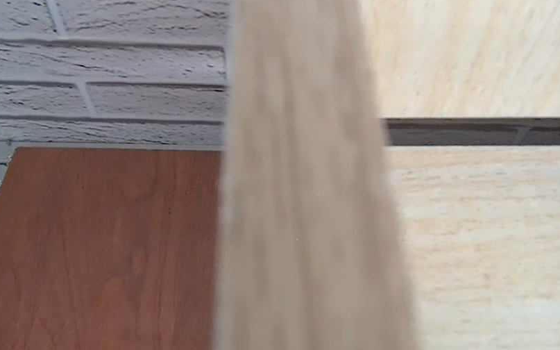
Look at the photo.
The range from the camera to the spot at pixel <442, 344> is 4.9in.
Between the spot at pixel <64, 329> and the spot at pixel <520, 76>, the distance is 15.1in.
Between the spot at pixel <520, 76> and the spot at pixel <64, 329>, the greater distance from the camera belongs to the spot at pixel <64, 329>.
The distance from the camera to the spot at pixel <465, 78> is 5.2in.
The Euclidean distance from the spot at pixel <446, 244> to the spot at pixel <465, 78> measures 1.8in.
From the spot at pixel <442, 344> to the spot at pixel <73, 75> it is 16.5in.
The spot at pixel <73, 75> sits 17.4in from the camera.
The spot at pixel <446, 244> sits 5.4in from the camera.
